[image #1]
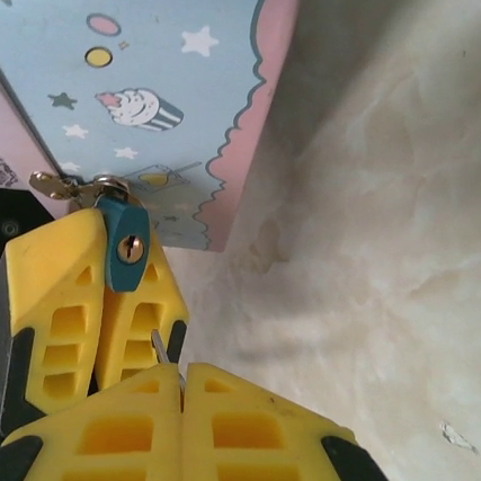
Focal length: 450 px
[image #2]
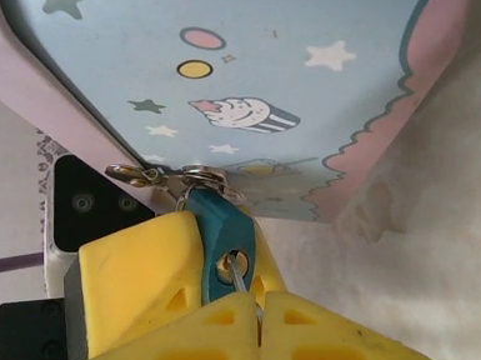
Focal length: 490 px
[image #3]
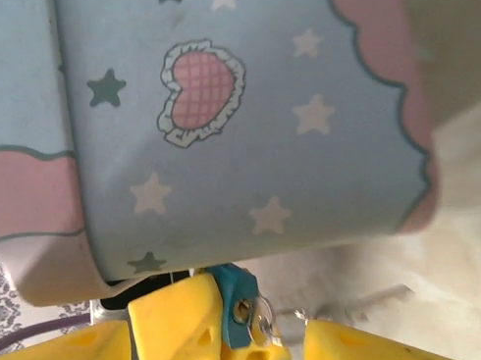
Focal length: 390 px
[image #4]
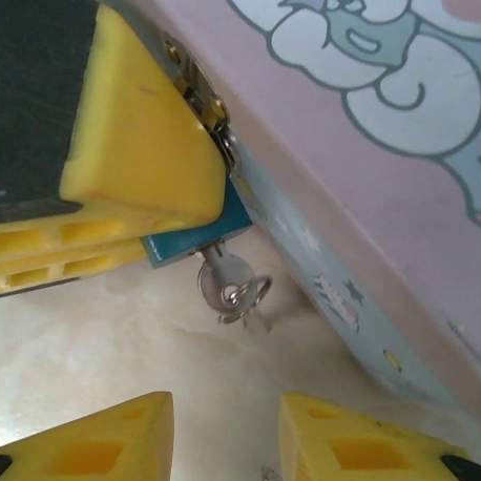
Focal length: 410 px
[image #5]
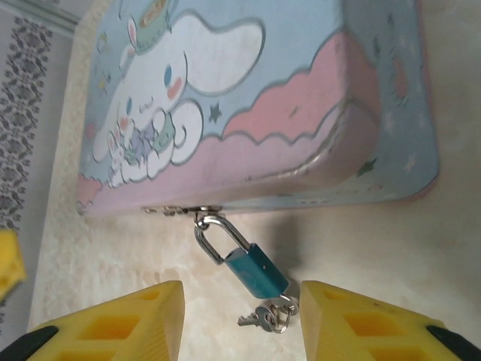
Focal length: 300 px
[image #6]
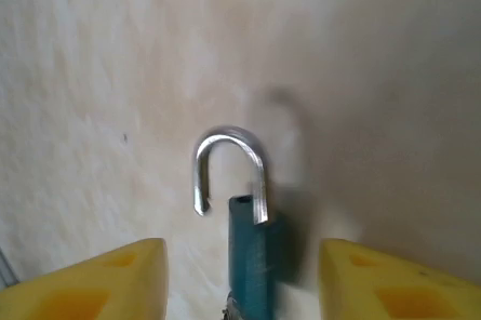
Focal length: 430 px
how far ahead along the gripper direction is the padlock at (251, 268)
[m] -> 0.009
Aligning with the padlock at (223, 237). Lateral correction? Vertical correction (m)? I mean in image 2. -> 0.008 left, 0.002 up
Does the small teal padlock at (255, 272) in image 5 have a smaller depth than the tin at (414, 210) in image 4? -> nope
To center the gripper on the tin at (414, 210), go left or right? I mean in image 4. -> right
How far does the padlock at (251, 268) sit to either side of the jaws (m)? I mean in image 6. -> 0.002 right
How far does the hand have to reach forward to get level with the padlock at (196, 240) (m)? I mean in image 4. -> 0.009
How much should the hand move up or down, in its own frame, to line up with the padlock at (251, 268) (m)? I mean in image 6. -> 0.012 down
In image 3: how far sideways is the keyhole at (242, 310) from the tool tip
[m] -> 0.008 right
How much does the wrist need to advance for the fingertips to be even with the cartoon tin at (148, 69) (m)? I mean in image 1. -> 0.023
